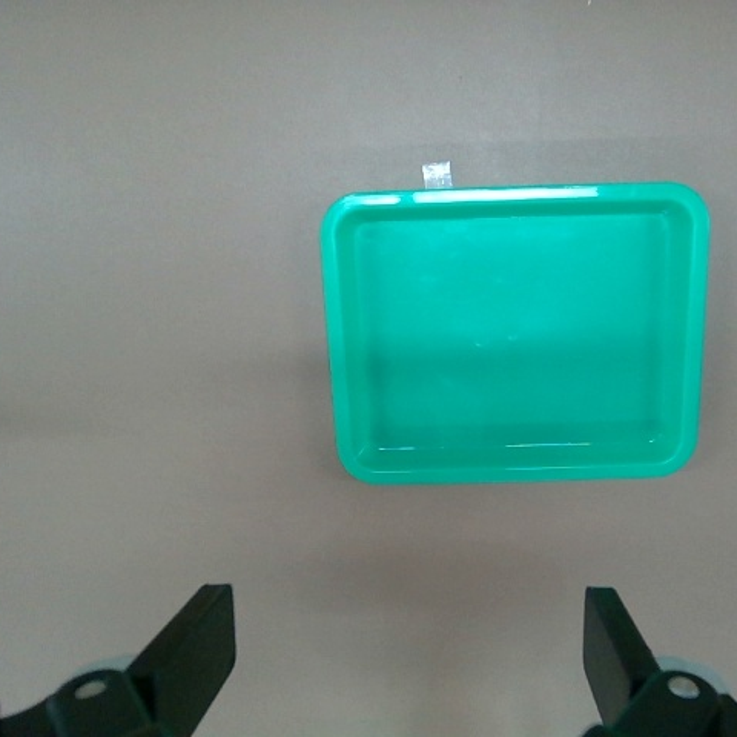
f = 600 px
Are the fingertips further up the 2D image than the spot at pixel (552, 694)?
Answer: yes
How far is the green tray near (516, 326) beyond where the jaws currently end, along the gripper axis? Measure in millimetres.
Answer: 392 millimetres
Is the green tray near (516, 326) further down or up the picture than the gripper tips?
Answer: up
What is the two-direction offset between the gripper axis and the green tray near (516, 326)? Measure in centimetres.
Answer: right: 7.2 centimetres, then up: 7.3 centimetres
